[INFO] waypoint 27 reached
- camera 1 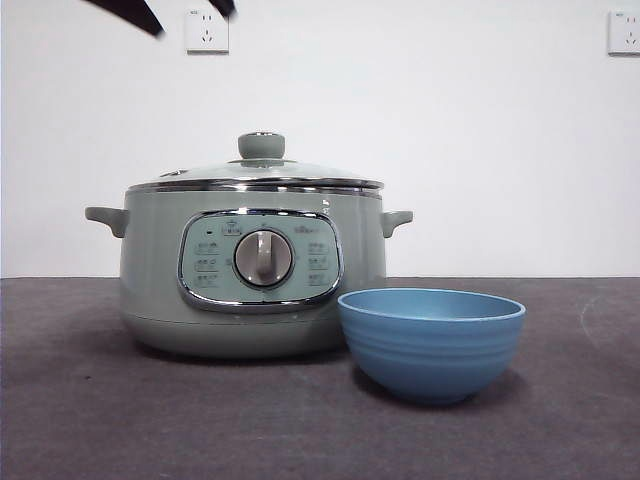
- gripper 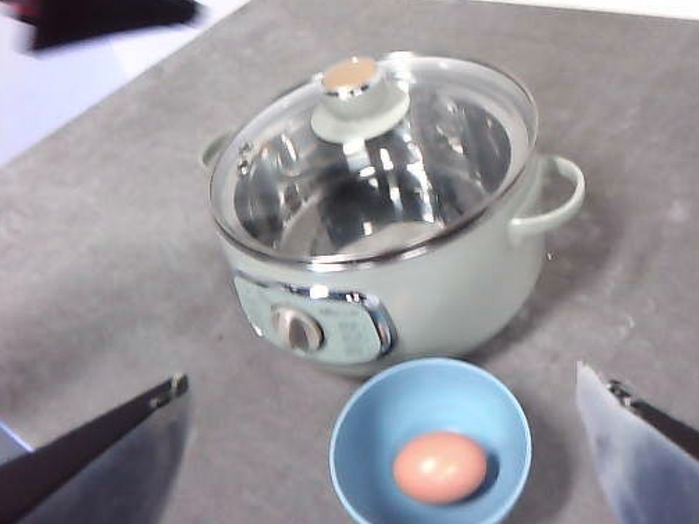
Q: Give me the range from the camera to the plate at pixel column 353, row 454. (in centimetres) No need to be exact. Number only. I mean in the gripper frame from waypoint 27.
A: 40
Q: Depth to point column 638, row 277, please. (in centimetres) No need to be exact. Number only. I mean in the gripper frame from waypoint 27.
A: 49
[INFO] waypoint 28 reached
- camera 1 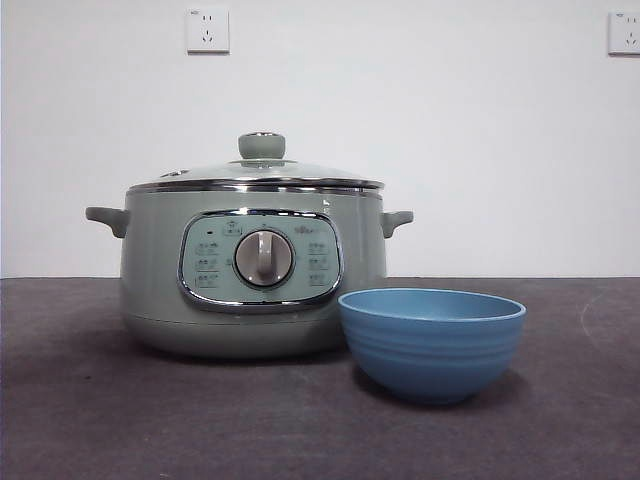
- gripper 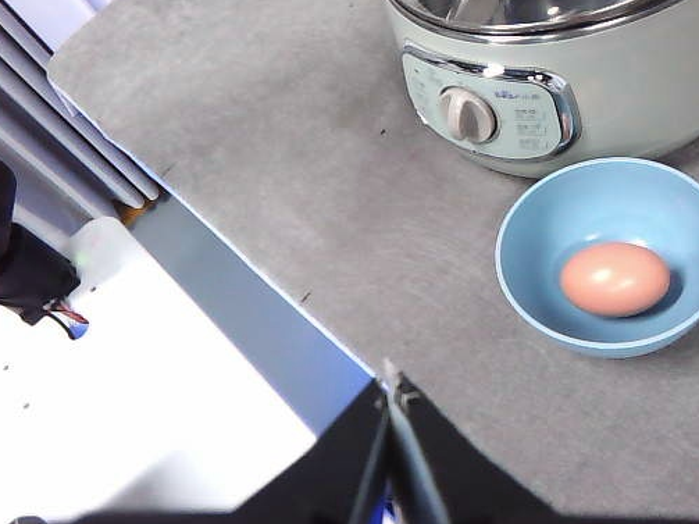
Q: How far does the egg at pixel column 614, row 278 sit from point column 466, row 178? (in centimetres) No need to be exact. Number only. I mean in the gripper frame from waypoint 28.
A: 16
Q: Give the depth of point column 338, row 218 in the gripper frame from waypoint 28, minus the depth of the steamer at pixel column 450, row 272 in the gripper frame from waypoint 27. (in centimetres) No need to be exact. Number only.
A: 10
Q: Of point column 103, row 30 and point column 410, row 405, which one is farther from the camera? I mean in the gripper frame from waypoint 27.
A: point column 410, row 405
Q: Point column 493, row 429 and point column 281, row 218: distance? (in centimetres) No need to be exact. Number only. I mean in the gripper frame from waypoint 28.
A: 24
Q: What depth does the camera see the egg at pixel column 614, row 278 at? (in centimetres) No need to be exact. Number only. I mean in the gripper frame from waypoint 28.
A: 34
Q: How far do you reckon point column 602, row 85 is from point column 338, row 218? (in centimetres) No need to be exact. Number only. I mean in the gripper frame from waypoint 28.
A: 22
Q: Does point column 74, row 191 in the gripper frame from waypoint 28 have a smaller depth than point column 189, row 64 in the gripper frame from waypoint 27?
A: No.
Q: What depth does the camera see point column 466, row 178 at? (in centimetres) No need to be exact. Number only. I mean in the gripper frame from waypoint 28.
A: 46
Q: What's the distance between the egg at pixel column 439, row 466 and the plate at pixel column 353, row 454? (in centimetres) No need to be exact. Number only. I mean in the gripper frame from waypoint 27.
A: 6
